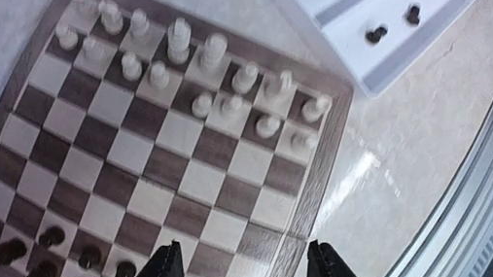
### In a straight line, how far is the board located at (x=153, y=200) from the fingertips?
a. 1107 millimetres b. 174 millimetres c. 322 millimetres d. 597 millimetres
b.

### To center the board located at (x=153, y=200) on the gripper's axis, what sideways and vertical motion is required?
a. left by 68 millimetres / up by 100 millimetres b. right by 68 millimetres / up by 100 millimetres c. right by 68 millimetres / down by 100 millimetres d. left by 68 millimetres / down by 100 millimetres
d.

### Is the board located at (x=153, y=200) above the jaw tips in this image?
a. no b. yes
b.

